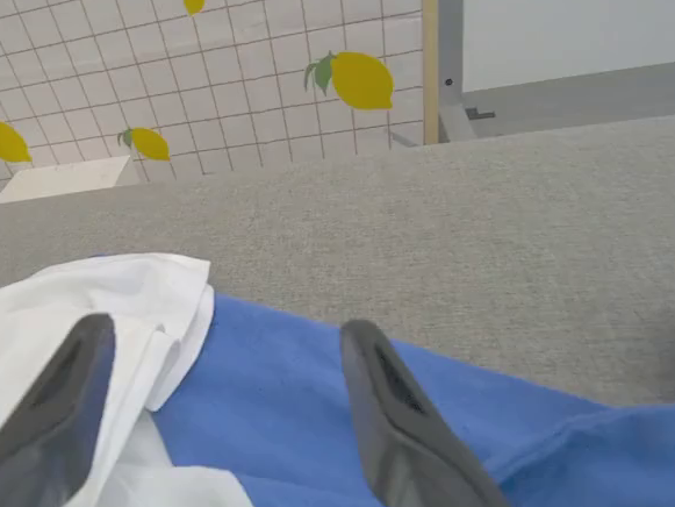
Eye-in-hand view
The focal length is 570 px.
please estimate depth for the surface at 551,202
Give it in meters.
Close to 0.291 meters.

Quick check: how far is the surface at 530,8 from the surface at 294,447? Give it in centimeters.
The distance is about 90.1 centimeters.

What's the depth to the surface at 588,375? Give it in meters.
Roughly 0.207 meters from the viewpoint.

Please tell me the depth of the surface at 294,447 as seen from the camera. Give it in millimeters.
About 184 millimeters from the camera.

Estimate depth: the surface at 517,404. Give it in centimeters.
Looks like 18.6 centimeters.

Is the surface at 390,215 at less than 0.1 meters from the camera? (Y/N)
N

